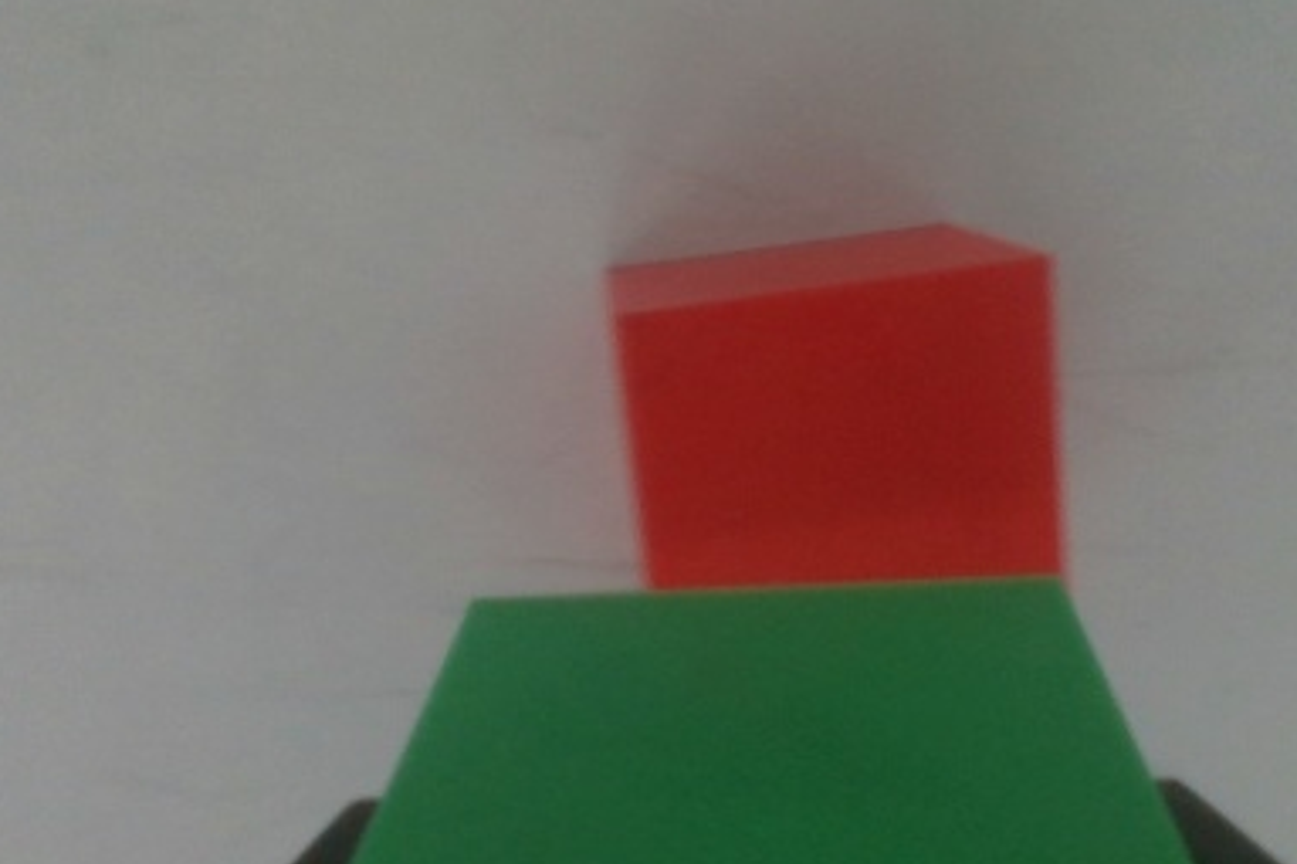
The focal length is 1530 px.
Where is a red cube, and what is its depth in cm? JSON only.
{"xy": [844, 411], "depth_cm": 17.0}
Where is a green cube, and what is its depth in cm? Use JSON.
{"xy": [770, 862], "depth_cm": 9.7}
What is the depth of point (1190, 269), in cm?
22.1
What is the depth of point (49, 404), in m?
0.212
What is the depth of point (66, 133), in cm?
20.4
